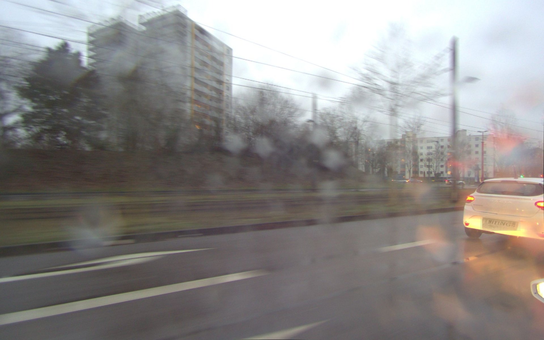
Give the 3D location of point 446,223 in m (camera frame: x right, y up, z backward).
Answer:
(3.96, -1.14, -6.43)

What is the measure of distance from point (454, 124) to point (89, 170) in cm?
2937

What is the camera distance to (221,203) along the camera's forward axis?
11311 millimetres

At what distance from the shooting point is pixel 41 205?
9.73m

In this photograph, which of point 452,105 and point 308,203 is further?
point 452,105

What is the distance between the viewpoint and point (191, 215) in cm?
817

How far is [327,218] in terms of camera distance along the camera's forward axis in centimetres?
878

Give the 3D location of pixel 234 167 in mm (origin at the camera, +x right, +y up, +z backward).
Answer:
(-5162, 562, -36547)

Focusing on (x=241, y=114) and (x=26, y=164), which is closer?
(x=26, y=164)

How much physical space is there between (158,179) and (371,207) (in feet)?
76.8

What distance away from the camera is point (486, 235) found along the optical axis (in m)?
5.72

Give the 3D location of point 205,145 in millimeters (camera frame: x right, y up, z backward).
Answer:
(-10087, 3728, -40840)

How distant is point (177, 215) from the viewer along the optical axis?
26.4ft

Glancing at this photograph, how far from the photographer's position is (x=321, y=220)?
8531mm

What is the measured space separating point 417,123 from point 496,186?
29.6m

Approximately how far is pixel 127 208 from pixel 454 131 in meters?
15.4

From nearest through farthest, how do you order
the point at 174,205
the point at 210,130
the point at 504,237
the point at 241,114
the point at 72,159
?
the point at 504,237
the point at 174,205
the point at 72,159
the point at 241,114
the point at 210,130

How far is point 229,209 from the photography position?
9.65m

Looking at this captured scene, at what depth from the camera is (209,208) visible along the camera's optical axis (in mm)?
9827

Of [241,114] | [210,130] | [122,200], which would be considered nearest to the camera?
[122,200]

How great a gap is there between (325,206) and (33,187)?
22238 mm

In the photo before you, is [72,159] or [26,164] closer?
[26,164]

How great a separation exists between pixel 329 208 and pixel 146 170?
2511 cm
